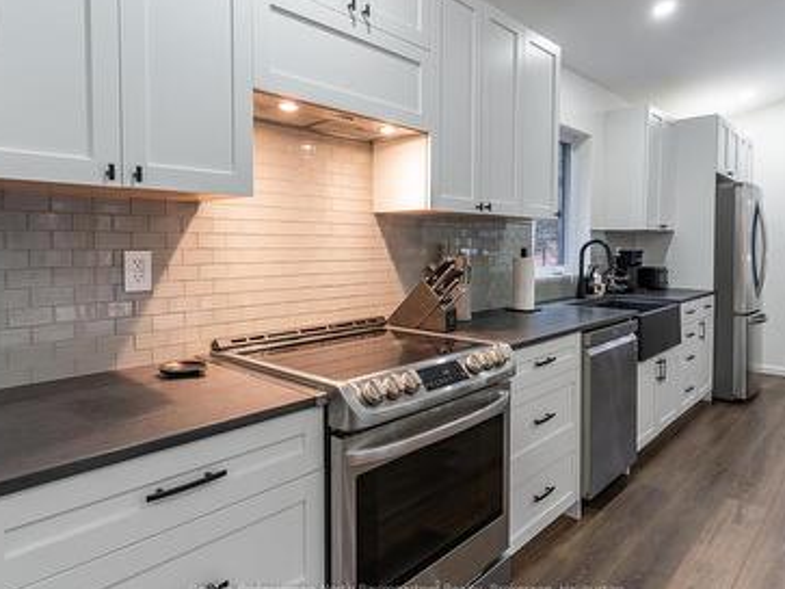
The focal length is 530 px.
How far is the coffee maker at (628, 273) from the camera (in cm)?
433.6
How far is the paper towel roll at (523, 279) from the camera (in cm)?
306.4
